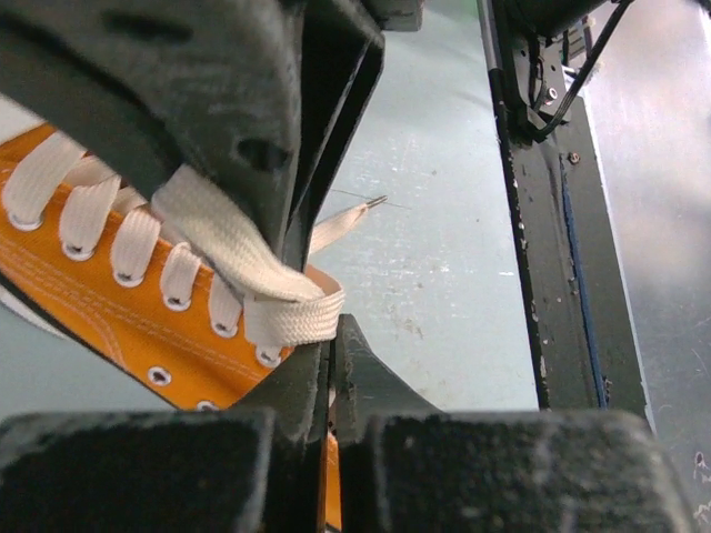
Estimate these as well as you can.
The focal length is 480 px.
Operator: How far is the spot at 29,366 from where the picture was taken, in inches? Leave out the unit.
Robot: 6.6
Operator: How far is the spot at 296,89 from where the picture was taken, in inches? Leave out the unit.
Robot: 2.4
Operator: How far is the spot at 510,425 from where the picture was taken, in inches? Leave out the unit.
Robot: 1.3
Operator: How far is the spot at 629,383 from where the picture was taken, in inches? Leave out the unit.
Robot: 14.8
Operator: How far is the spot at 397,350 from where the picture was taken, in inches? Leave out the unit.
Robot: 10.4
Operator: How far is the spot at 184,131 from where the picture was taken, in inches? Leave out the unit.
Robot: 2.6
